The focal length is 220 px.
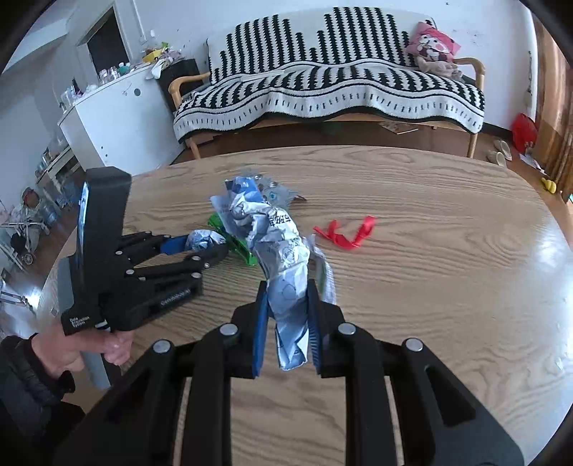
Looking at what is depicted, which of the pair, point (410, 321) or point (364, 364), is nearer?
point (364, 364)

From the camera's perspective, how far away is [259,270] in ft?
0.752

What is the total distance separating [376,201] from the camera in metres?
0.261

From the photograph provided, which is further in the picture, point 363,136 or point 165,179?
point 363,136

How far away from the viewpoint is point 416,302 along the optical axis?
0.559 ft

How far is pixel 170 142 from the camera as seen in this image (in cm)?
153.7

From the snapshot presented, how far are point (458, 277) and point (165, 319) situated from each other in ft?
1.039

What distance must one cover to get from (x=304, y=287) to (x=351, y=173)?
243 mm

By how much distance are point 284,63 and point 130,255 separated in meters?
1.435

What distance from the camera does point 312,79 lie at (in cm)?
78.4

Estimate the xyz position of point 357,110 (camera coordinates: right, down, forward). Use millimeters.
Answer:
(299, -531, 802)

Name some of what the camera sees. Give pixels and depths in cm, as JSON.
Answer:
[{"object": "long crumpled wrapper", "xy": [279, 258], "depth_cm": 11.9}, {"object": "table", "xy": [448, 269], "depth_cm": 18.1}]

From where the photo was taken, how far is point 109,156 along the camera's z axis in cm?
98.3

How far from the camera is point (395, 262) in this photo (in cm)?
20.2

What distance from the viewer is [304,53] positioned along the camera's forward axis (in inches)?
40.08

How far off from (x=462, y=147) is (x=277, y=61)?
53.61 inches

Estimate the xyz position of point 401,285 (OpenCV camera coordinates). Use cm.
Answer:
(10.8, 4.8, 18.5)

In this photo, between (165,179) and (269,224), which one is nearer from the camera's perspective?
(269,224)
